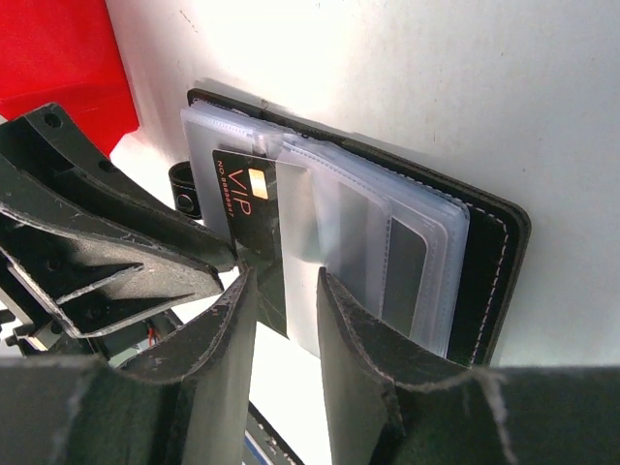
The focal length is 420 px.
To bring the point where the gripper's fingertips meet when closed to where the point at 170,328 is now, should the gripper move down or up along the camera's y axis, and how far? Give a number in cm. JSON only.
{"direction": "down", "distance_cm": 9.3}

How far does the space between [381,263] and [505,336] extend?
0.121ft

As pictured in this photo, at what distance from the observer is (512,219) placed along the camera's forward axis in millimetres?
89

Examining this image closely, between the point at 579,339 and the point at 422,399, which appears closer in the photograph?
the point at 422,399

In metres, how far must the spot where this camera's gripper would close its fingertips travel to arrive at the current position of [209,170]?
0.06

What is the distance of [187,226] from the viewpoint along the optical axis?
18.8 centimetres

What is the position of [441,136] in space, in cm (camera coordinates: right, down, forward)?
(3.1, -2.3, 10.2)

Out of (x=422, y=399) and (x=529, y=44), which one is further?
(x=529, y=44)

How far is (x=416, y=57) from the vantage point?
0.322 feet

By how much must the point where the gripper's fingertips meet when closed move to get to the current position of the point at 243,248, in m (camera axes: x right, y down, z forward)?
(-0.021, -0.010, 0.033)

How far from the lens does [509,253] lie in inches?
3.65

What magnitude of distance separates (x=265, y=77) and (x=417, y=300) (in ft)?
0.30

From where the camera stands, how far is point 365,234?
12.2 centimetres

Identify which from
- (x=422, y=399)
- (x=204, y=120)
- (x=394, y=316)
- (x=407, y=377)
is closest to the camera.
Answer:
(x=422, y=399)

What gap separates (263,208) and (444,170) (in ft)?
0.24

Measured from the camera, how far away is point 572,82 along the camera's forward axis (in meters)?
0.08

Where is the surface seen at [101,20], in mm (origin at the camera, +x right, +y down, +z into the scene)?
(-124, -126, 240)

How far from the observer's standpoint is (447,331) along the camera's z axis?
0.11 m

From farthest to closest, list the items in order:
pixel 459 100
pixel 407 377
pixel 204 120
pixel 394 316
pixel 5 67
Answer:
pixel 5 67 → pixel 204 120 → pixel 394 316 → pixel 459 100 → pixel 407 377

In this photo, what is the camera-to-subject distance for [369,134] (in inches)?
4.69

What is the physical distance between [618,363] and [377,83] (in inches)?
3.31

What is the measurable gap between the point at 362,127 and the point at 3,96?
0.21m

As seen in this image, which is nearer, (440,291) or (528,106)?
(528,106)

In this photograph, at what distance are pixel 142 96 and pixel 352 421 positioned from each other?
9.53 inches

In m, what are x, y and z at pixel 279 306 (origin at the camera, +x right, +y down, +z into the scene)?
(-0.013, 0.032, 0.181)

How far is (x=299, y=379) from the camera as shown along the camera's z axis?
0.764 feet

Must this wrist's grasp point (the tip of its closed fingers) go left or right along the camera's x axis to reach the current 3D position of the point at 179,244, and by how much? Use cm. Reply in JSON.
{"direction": "left", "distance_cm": 5.1}
